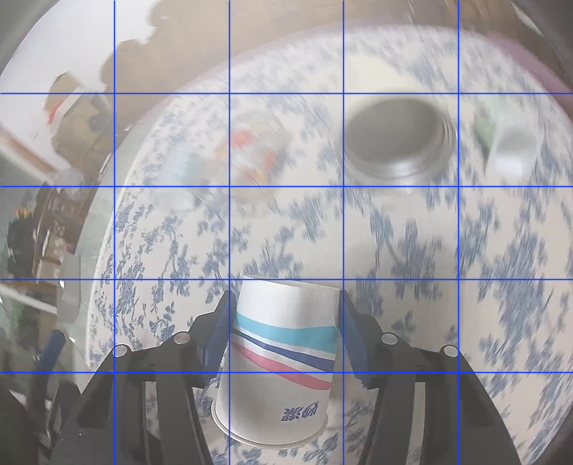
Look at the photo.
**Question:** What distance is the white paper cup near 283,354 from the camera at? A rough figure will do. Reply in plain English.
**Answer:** It's roughly 85mm from the lens.

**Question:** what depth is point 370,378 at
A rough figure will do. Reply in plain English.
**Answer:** It's roughly 61mm from the lens.

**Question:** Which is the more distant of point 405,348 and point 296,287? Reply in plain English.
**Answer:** Point 296,287 is the more distant one.

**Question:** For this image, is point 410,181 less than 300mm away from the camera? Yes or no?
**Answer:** Yes

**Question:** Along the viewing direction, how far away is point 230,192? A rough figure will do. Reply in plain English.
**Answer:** Somewhere near 242mm.

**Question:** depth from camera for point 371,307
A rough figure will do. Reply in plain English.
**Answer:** 142mm, roughly.

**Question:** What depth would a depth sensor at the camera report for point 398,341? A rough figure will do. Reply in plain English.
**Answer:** Approximately 72mm.

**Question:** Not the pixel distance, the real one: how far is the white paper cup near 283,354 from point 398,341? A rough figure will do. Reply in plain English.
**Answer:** Just about 48mm.

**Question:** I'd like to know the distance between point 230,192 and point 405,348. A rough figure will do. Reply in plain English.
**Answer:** Estimated: 226mm.

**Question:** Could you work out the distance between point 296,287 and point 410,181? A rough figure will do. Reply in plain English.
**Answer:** 131mm

